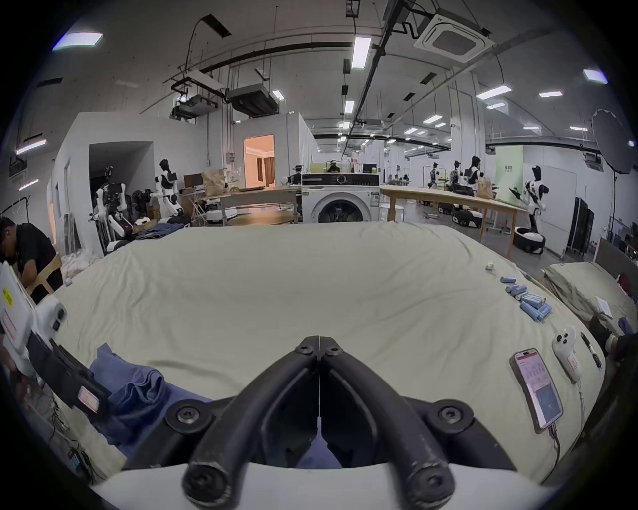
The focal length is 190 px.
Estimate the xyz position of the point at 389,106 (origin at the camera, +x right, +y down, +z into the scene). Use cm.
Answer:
(298.9, -632.3, 603.6)

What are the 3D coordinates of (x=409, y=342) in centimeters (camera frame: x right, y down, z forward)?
(14.4, 13.9, 25.9)

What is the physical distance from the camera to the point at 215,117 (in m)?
4.43

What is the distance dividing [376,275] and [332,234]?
1.245ft

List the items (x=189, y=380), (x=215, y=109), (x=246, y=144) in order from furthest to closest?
1. (x=246, y=144)
2. (x=215, y=109)
3. (x=189, y=380)

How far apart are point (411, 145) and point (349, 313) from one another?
8367 mm

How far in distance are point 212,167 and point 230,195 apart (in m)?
5.08

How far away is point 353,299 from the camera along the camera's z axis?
37.2 cm

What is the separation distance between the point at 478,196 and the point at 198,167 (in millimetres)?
6794

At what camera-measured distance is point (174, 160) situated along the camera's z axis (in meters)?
3.81

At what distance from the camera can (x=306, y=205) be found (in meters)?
1.39

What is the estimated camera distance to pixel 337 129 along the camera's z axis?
683.3cm

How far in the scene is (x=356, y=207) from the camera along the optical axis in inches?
54.39

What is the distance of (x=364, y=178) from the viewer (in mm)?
1274

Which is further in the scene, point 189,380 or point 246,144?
point 246,144

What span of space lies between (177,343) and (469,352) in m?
0.48

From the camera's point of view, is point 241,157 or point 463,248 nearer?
point 463,248

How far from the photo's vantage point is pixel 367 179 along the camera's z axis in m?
1.28

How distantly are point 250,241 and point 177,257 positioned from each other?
301 millimetres

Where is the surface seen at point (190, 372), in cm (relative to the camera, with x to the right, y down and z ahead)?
(-18.7, 17.1, 19.9)

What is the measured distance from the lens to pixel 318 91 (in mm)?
5789

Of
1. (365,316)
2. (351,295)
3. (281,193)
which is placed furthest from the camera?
(281,193)

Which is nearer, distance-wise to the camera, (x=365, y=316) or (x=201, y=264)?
(x=365, y=316)
